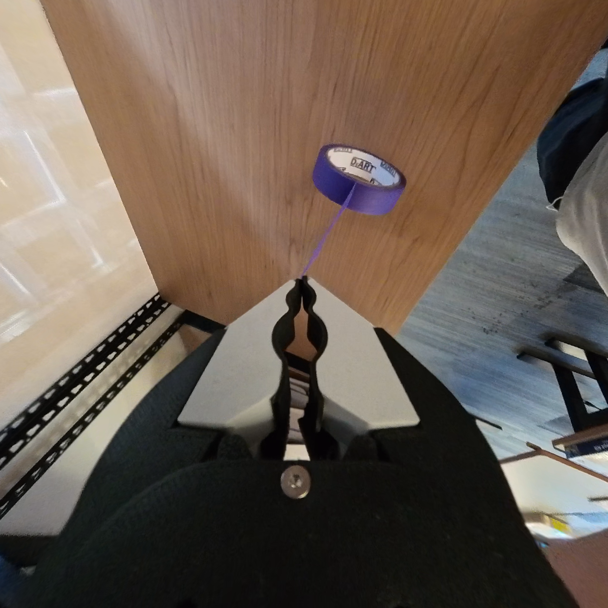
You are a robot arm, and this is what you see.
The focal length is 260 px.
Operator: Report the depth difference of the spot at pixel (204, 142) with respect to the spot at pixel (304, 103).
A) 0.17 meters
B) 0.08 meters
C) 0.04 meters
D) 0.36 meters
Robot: B
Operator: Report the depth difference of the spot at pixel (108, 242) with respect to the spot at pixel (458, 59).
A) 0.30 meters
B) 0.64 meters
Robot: A
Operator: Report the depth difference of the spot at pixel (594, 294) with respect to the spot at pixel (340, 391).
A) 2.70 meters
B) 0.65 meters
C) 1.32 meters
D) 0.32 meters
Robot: C
